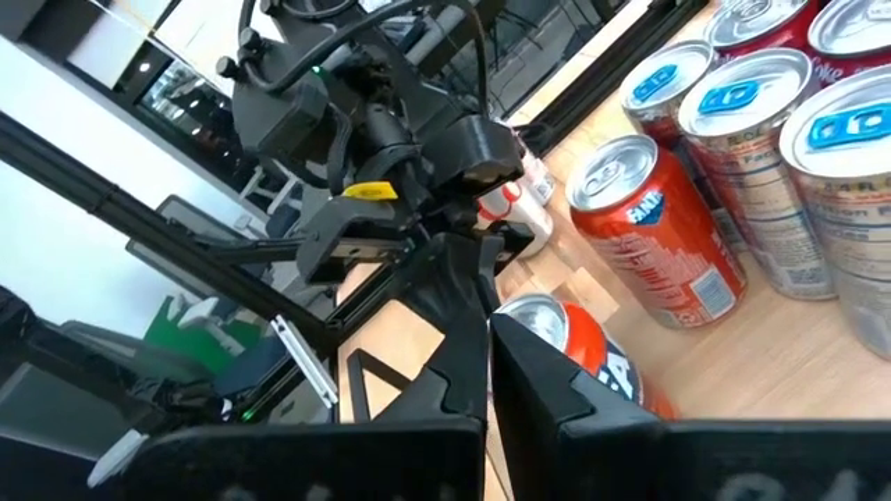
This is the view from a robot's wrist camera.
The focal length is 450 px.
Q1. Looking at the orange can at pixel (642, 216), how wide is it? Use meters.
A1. 0.06 m.

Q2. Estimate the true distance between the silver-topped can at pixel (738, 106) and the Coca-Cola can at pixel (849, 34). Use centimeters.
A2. 6 cm.

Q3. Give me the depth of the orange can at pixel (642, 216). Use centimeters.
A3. 23 cm.

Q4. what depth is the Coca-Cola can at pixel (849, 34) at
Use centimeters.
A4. 19 cm.

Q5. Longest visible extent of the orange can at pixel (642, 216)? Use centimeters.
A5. 12 cm.

